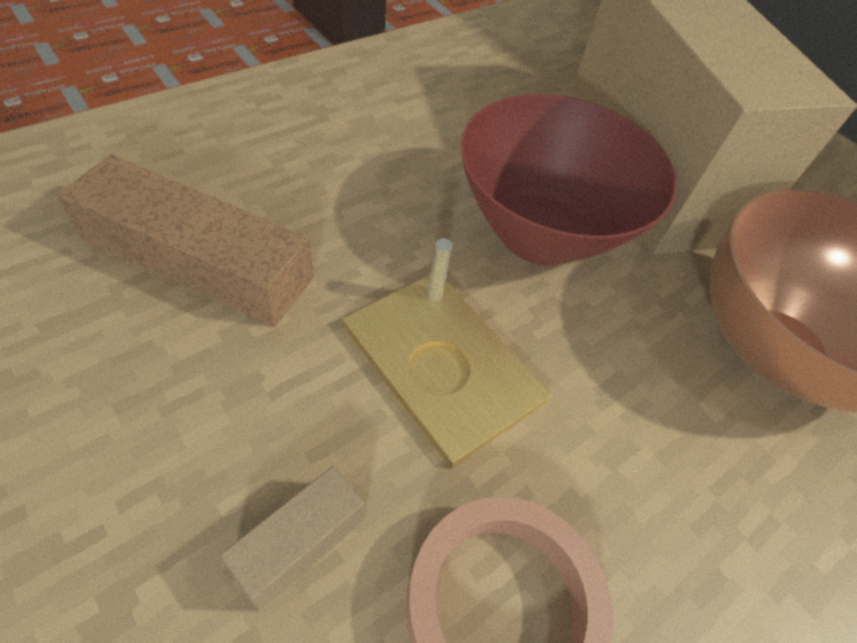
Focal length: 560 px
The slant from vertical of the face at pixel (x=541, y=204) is 89°.
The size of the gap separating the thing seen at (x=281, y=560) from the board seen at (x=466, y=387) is 0.059 m.
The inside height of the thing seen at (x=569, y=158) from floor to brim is 0.070 m.
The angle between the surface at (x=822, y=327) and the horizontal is 32°.
